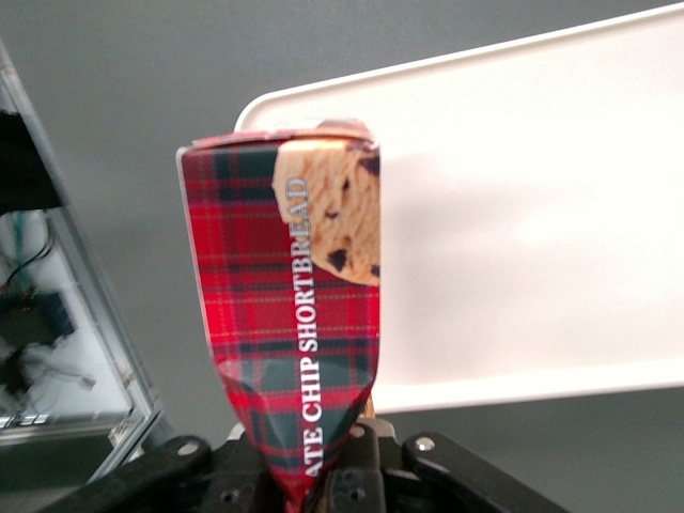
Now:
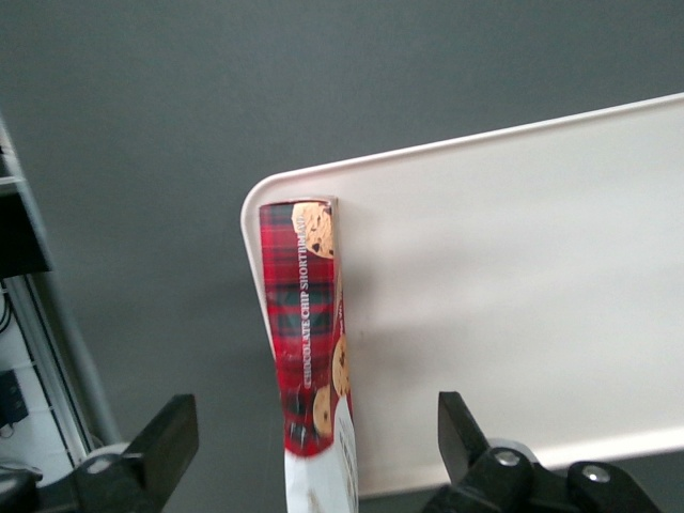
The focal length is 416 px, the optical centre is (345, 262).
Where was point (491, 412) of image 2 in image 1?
[459, 314]
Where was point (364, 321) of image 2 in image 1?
hidden
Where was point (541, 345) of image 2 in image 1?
[507, 258]
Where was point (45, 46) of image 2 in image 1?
out of view
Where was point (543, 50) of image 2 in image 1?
out of view
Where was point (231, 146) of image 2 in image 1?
[230, 66]
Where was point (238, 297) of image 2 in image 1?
hidden
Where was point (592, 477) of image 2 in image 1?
on the gripper
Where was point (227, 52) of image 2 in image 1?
out of view
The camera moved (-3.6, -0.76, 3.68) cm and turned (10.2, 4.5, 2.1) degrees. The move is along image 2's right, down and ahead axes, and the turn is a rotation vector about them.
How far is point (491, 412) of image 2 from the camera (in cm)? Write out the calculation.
Same point in image 1: (459, 314)
Lens distortion: small
With the camera's turn undone = (459, 314) rotated by (-10.2, -4.5, -2.1) degrees = (431, 386)
Disparity in x = 431 - 491 = -60 px
Pixels from centre = 431 - 345 = 86 px
Depth = (focal length * move right - pixels from centre * move ahead) / disparity = (416 * (-3.6) - 86 * 3.68) / (-60) = (-1497.6 - 316.48) / (-60) = -1814.08 / (-60) = 30.2 cm
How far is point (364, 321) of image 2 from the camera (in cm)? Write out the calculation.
Same point in image 1: hidden, so can't triangulate
Estimated depth ≈ 28.9 cm
